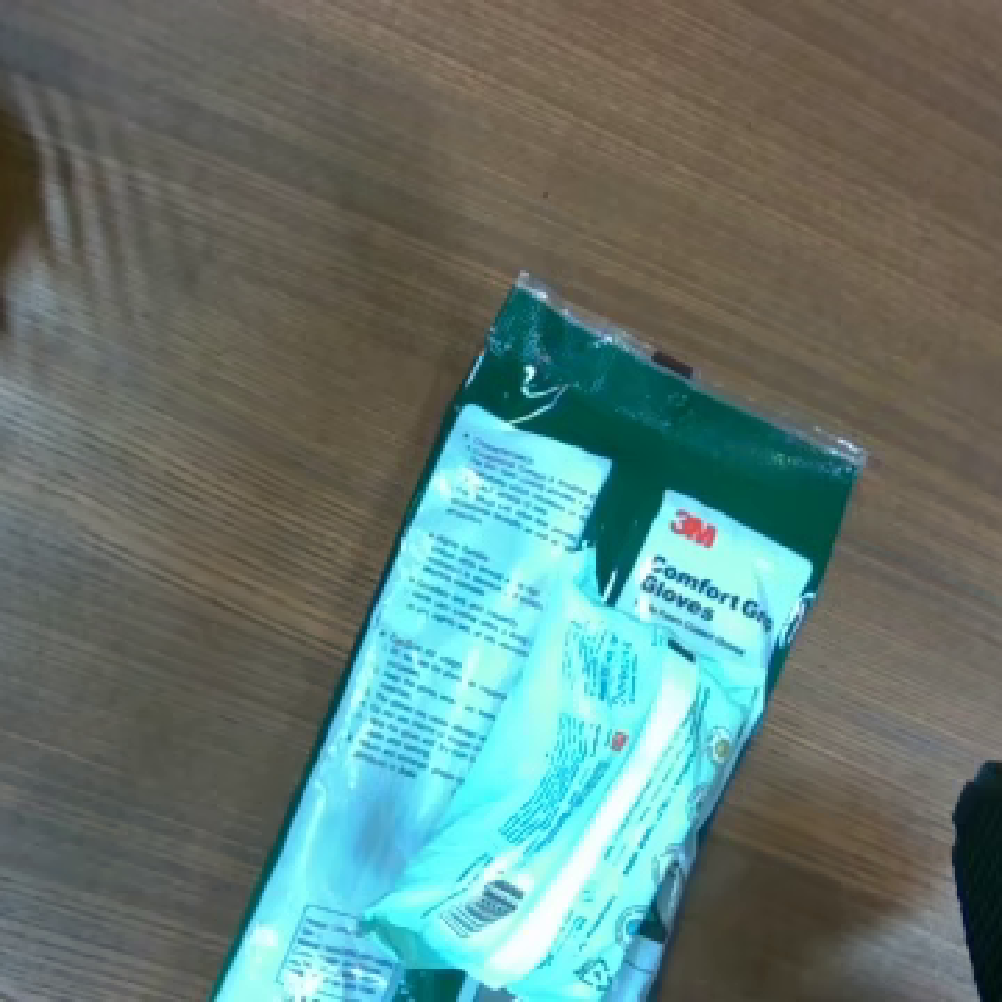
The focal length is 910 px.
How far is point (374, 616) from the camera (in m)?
0.275
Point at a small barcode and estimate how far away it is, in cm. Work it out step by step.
Position in the image: (494, 905)
Endpoints: (453, 929), (516, 888)
Apparent size = √((516 − 453)² + (929 − 888)²) = 75 px
Physical size ≈ 2.1 cm
Depth = focal length × physical size ÷ apparent size = 910 × 2.1 ÷ 75 = 25.5 cm
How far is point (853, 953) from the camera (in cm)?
30.4
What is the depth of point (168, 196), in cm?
29.3
